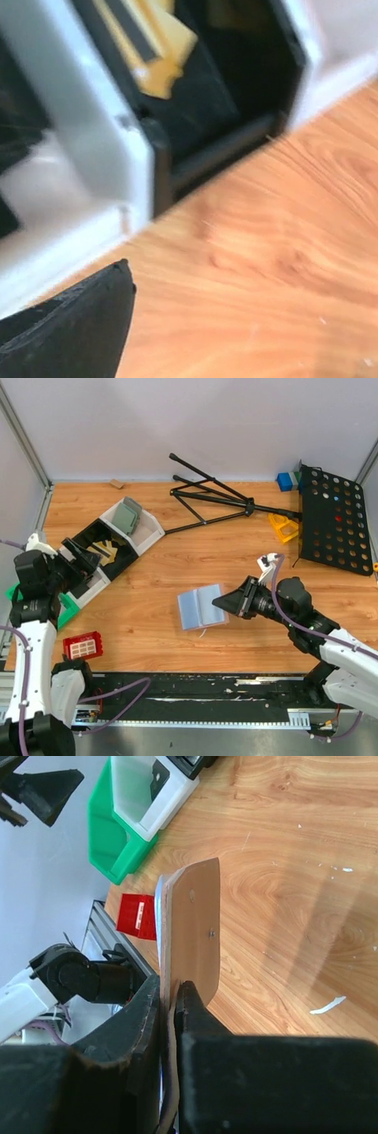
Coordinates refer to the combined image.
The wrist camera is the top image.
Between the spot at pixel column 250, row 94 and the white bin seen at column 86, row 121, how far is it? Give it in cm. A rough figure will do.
13 cm
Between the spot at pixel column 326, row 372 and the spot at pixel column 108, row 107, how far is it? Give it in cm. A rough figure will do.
28 cm
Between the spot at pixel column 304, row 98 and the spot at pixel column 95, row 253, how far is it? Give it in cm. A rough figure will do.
16 cm
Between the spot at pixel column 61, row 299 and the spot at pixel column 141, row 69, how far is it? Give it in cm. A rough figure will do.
23 cm
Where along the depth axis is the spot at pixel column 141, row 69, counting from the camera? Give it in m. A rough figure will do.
0.32 m
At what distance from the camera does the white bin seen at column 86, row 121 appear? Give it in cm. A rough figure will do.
25 cm
